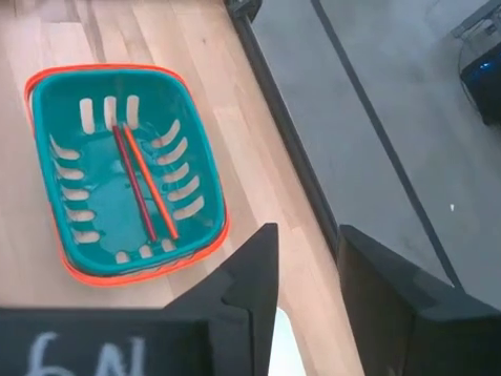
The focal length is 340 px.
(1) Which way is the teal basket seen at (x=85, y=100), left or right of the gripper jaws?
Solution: left
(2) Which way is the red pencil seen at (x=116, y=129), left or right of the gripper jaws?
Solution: left
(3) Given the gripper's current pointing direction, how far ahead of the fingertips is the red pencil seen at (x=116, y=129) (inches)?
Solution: 13.7 in
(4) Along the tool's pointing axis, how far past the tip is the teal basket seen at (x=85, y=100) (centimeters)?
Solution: 30.7 cm
